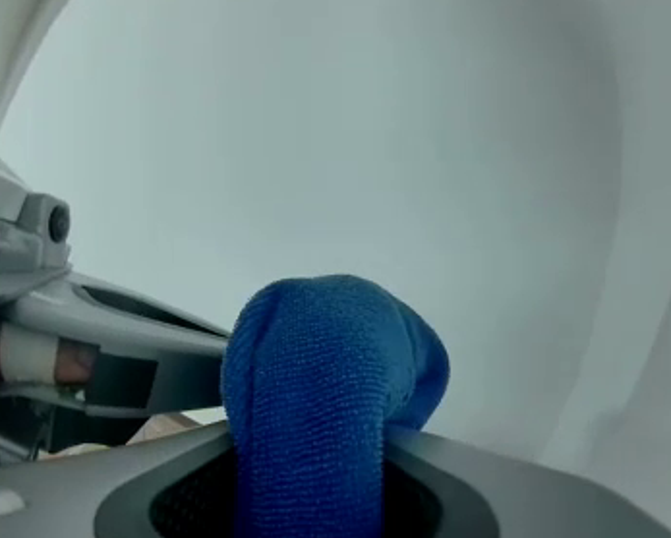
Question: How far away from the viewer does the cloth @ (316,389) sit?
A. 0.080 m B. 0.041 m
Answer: A

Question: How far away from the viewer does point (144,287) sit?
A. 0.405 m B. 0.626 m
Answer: B

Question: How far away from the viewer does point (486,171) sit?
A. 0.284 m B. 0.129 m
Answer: A

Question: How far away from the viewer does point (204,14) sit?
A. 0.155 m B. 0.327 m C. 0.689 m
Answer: B

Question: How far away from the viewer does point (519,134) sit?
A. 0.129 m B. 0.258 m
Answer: B

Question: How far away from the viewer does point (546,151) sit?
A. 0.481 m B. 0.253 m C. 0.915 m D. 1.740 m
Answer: B

